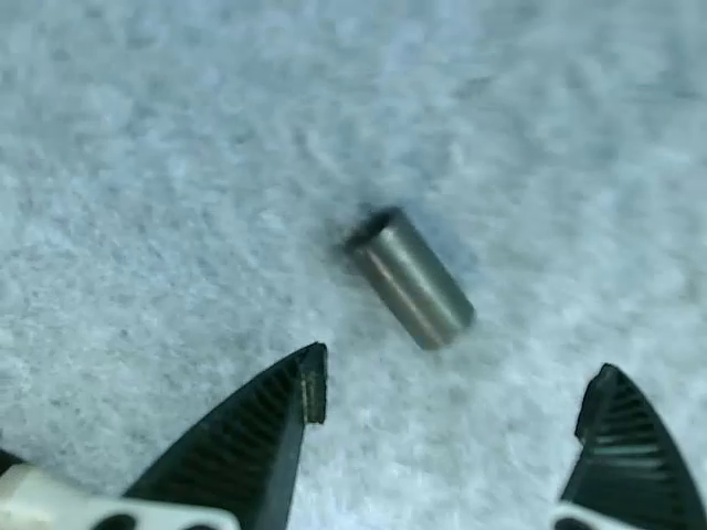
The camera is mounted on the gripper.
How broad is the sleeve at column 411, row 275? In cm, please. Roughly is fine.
I'd estimate 2 centimeters.
